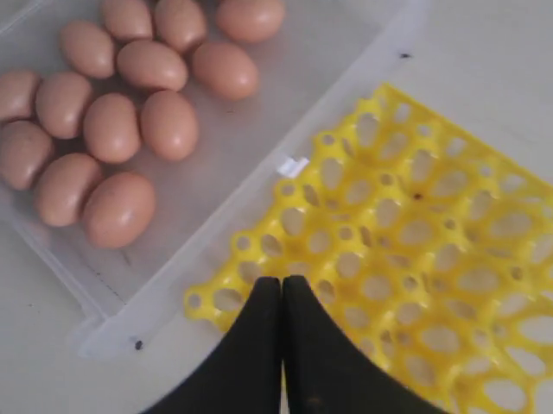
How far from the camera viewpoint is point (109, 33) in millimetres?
353

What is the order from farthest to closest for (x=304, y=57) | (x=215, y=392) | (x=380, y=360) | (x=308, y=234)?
(x=304, y=57) → (x=308, y=234) → (x=380, y=360) → (x=215, y=392)

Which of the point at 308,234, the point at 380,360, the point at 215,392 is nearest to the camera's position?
the point at 215,392

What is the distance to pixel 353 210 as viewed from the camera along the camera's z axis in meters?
0.30

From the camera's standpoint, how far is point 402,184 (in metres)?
0.30

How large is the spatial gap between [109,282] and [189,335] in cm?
7.2

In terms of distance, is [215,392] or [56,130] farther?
[56,130]

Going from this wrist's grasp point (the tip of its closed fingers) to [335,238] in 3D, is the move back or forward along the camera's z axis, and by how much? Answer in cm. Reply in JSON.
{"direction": "forward", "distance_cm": 16.4}

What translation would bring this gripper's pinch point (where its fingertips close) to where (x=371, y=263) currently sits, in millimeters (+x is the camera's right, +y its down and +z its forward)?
(64, 16, 170)

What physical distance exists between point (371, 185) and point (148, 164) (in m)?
0.18

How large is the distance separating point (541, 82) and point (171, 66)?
308 millimetres

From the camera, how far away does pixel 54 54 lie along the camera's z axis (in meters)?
0.38

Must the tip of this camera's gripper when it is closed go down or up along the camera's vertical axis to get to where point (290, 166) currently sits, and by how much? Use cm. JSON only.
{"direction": "up", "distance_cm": 5.0}

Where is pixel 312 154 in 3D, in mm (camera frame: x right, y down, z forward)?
(26, -25, 301)

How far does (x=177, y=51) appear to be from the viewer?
35.1 centimetres

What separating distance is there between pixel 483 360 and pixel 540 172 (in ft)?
0.53

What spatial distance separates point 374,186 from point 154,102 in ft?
0.56

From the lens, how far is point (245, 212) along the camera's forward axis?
0.914ft

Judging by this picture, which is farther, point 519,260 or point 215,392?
point 519,260

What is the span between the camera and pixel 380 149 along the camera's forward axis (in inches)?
12.51

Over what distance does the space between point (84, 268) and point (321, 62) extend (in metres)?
0.26

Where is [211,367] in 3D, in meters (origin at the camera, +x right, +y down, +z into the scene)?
(-0.011, 0.031, 0.075)

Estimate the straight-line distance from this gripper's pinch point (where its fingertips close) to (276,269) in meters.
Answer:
0.17

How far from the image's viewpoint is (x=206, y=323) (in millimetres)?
308

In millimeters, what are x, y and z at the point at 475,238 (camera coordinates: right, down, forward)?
(137, 33, 294)

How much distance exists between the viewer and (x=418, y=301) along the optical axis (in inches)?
10.76
